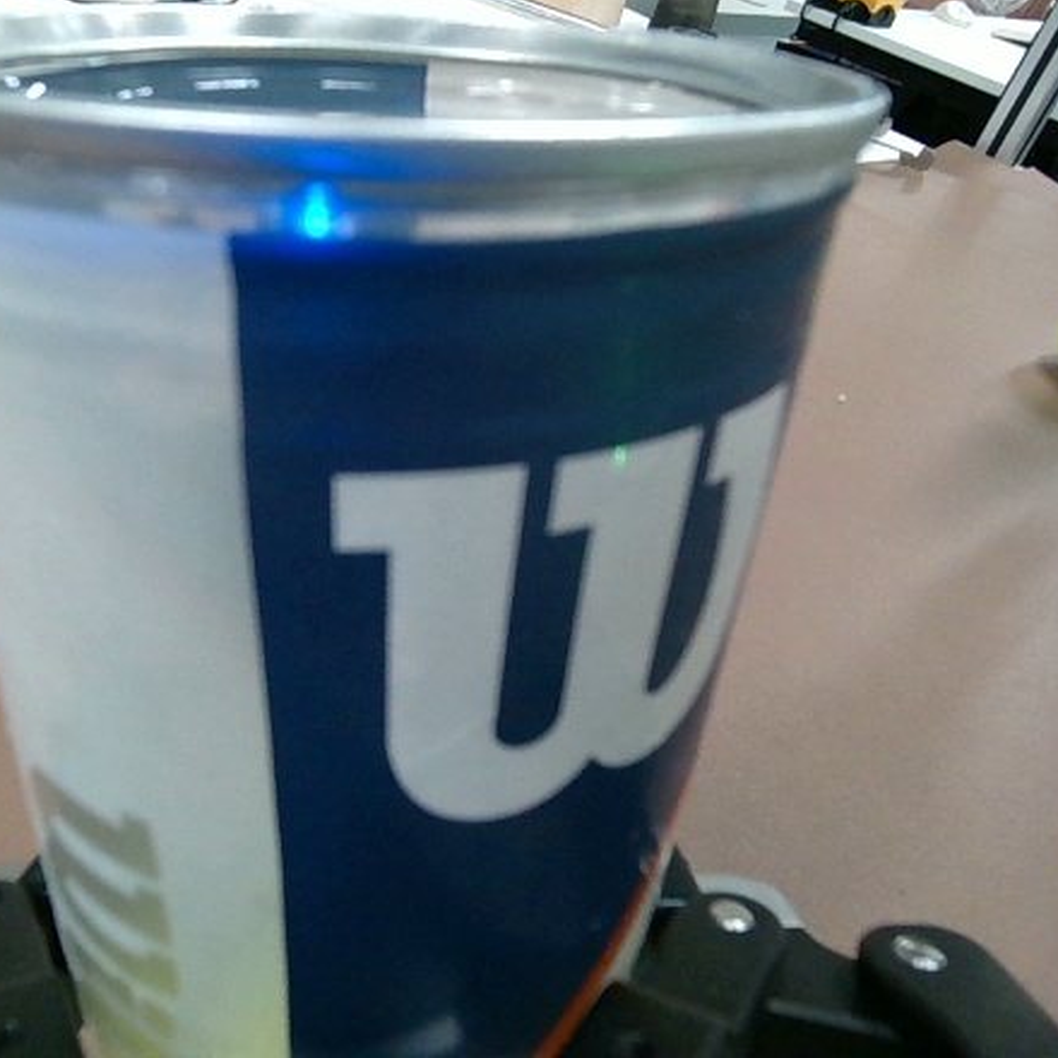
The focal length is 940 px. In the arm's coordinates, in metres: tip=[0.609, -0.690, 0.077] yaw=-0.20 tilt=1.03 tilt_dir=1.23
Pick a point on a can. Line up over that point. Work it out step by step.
Can: pixel (381, 551)
Spot straight below the gripper: (320, 1030)
Offset right in the picture ≈ -0.016 m, ignoring height (the point only appears right of the landing spot because of the viewpoint)
Offset up in the picture ≈ -0.043 m, ignoring height (the point only appears above the landing spot because of the viewpoint)
Picture right, in the arm's axes = (cos(yaw), sin(yaw)) = (cos(-0.20), sin(-0.20)) = (0.980, -0.199)
Picture up, in the arm's axes = (-sin(yaw), cos(yaw)) = (0.199, 0.980)
Move = offset right × picture right + offset up × picture up = -0.016 × (0.980, -0.199) + (-0.043) × (0.199, 0.980) = (-0.024, -0.039) m
Goal = tip + move = (0.609, -0.690) + (-0.024, -0.039) = (0.585, -0.729) m
Length of the move = √((-0.024)² + (-0.039)²) = 0.046 m
Lined up to begin with (within 0.02 m)? 0.046 ≥ 0.02, so no
